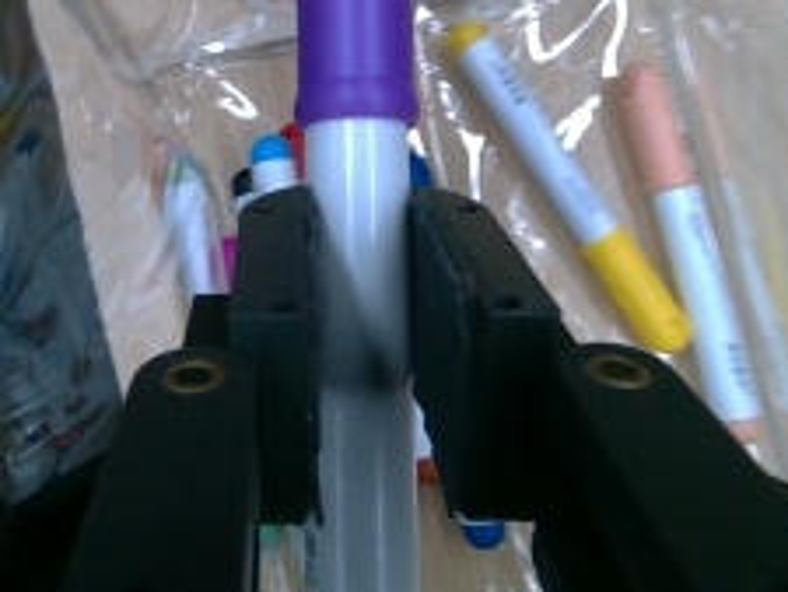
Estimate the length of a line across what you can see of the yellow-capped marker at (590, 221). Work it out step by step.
Physical size ≈ 13.5 cm
Edge pixels: (457, 25), (678, 350)
Apparent size = √((678 − 457)² + (350 − 25)²) = 393 px
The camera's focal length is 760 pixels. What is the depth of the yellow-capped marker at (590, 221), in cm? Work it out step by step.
Distance = focal length × physical size / apparent size = 760 × 13.5 / 393 = 26.1 cm
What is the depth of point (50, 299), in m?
0.32
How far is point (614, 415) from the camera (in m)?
0.06
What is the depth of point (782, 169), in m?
0.28
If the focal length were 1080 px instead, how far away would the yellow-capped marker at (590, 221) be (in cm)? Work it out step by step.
Distance = focal length × physical size / apparent size = 1080 × 13.5 / 393 = 37.1 cm
